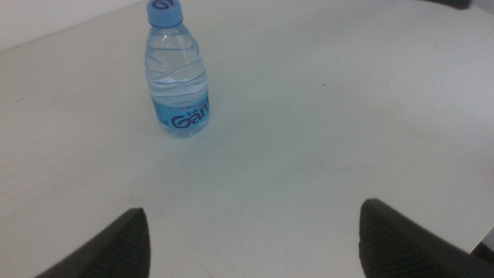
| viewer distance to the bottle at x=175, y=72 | 343 millimeters |
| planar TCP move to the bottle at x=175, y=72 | 74 millimeters to the left, 11 millimeters up |
